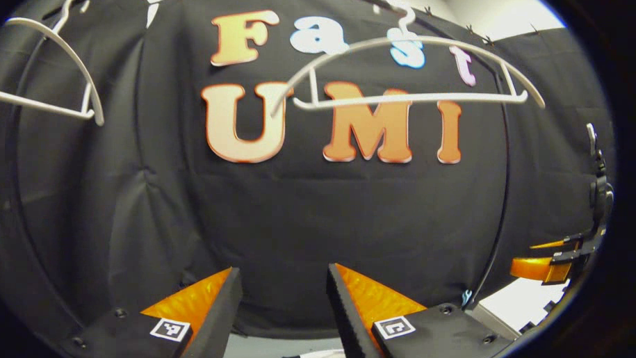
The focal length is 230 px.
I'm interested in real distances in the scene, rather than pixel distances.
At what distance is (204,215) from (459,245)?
1.08 metres

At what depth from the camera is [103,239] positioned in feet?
1.37

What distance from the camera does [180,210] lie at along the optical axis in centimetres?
72.7

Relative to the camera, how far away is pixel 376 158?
76.8 centimetres

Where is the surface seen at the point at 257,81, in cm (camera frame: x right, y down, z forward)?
(-20.1, -38.7, 68.7)

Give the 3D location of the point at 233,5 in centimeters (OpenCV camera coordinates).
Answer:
(-35.4, -93.8, 68.1)

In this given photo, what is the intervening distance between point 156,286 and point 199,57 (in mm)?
1030

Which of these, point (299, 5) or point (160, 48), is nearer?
point (160, 48)

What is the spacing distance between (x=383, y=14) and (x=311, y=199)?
1.05 metres

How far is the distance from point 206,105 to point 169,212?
0.48 meters

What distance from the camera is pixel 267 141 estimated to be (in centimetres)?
70.6

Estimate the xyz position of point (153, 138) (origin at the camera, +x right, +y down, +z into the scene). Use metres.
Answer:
(-0.592, -0.165, 0.636)

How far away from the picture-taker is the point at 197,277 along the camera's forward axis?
78.9cm

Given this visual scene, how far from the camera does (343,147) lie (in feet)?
2.45

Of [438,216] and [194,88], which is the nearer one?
[194,88]

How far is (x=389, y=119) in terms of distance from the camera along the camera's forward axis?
746 millimetres

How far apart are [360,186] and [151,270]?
2.793 feet

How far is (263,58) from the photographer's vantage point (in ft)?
2.28

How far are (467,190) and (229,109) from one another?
991 millimetres

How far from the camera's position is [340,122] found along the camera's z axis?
0.72 metres
